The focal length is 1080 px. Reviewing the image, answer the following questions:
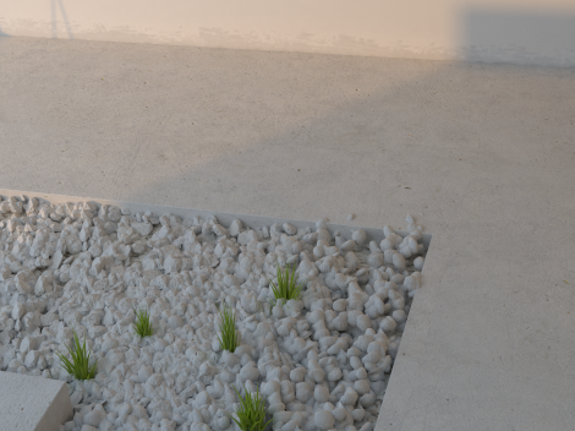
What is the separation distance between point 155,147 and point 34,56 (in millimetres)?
937

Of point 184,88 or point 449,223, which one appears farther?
point 184,88

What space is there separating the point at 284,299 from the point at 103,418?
0.57 meters

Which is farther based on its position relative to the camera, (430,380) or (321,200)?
(321,200)

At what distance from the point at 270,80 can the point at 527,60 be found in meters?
0.89

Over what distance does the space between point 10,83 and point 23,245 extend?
41.5 inches

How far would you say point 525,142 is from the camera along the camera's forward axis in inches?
132

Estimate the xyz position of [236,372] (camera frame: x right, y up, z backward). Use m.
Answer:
(-0.12, -0.37, -2.56)

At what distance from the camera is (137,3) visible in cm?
407

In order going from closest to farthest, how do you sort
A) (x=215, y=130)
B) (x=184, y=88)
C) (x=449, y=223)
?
1. (x=449, y=223)
2. (x=215, y=130)
3. (x=184, y=88)

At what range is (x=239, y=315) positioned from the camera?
2741 millimetres

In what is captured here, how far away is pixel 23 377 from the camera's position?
2.47 meters

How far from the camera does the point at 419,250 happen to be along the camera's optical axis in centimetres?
294

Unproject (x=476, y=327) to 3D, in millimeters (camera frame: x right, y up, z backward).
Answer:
(455, -271, -2625)

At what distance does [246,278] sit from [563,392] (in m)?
0.89

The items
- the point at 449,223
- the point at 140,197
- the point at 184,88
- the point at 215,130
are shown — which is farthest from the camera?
the point at 184,88

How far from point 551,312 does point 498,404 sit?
359mm

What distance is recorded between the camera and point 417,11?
12.4 feet

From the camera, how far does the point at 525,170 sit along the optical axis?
10.5 feet

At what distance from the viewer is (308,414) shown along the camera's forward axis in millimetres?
2433

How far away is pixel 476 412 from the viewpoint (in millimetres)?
2383

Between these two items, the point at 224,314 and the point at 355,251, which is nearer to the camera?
the point at 224,314

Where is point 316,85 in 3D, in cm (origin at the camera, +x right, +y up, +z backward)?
(10, 45, -376)
